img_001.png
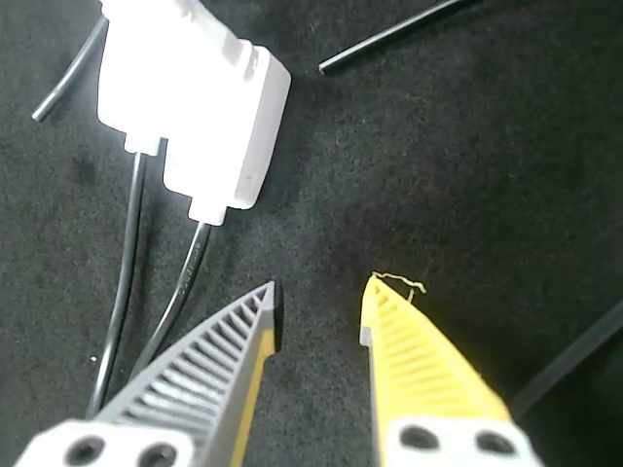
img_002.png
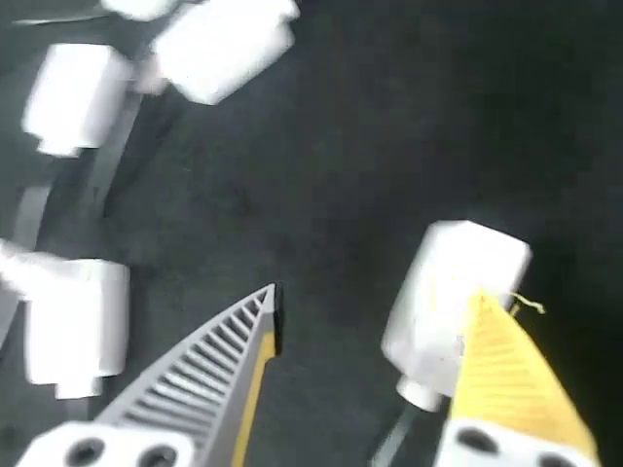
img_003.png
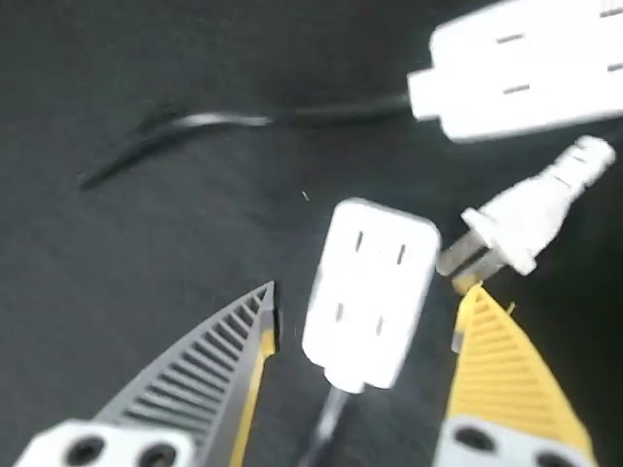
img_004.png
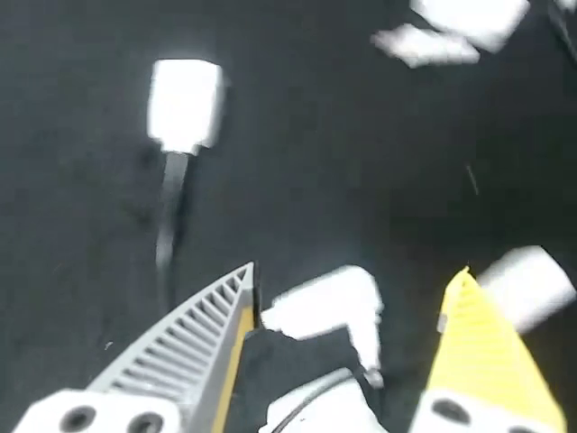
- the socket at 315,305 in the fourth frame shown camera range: 9.1 in
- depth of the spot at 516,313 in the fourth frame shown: 8.7 in
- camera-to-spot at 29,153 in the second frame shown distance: 9.2 in
